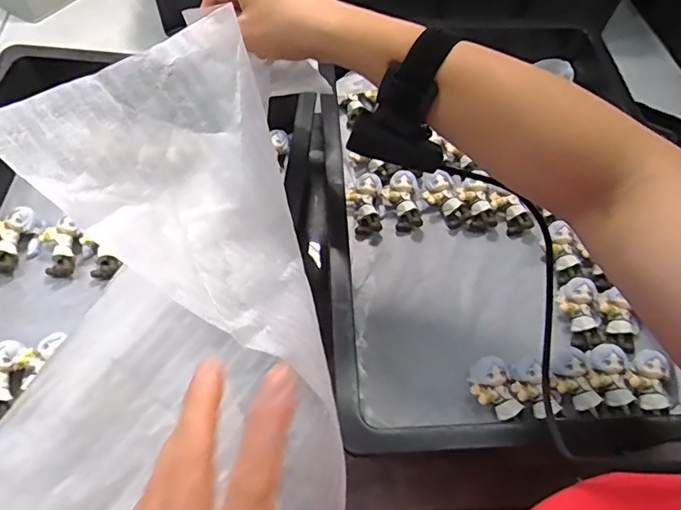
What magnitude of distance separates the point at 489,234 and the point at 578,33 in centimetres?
23.3

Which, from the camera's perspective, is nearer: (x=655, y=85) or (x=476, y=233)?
(x=476, y=233)

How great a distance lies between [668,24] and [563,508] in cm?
57.4

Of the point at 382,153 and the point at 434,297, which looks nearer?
the point at 382,153

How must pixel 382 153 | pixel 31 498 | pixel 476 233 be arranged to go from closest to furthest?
pixel 31 498, pixel 382 153, pixel 476 233

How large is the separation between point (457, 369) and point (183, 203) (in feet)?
0.899

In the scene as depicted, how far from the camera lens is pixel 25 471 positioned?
10.48 inches

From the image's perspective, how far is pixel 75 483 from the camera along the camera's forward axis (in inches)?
10.66

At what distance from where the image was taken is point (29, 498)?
0.262 meters

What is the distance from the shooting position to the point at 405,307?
462 millimetres

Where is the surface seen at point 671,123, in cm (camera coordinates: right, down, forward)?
(35.2, -14.0, 53.6)

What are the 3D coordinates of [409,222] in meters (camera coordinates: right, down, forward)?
(0.069, -0.033, 0.504)

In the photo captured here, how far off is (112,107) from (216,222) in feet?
0.279

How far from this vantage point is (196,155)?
303 mm

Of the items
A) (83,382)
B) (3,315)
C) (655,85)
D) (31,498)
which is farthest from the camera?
(655,85)

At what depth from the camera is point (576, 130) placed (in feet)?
0.961

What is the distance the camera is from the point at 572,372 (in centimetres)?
41.2

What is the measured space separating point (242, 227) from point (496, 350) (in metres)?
0.257

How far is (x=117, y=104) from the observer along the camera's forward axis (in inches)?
11.00

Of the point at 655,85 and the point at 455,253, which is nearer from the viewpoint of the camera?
the point at 455,253

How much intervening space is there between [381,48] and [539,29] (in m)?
0.328

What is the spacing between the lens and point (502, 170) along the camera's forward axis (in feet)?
1.093

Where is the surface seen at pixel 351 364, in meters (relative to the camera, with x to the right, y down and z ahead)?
(0.008, 0.079, 0.363)
